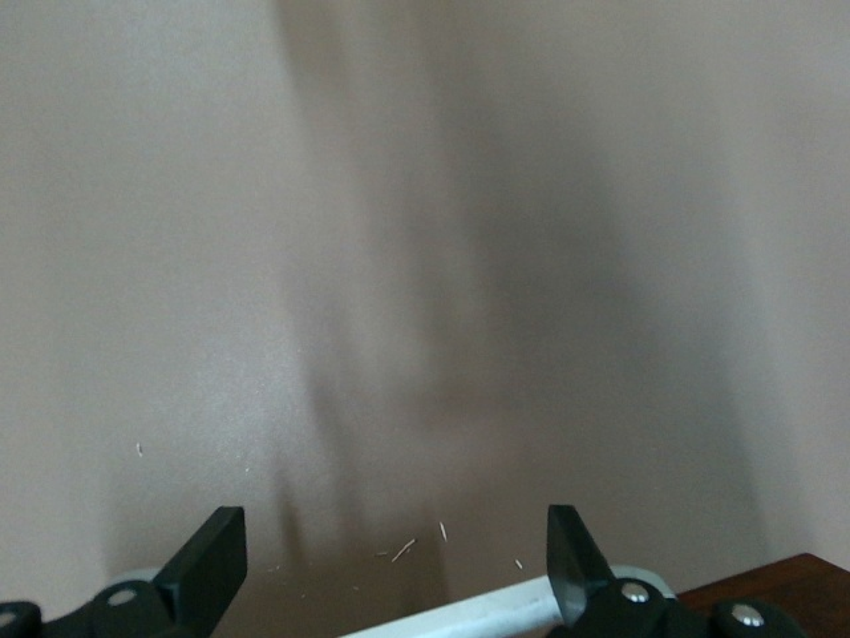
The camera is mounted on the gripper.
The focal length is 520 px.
the white handle near [465, 614] side-to-side offset from the jaws: Right 2 cm
required vertical gripper shift to the white handle near [465, 614], wrist frame: Down 2 cm
